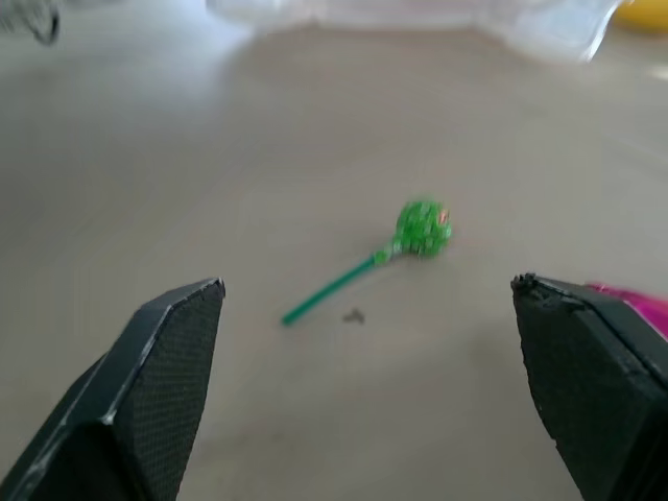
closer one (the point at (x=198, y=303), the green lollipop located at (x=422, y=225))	point at (x=198, y=303)
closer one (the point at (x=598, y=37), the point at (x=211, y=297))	point at (x=211, y=297)
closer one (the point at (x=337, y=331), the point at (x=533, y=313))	point at (x=533, y=313)
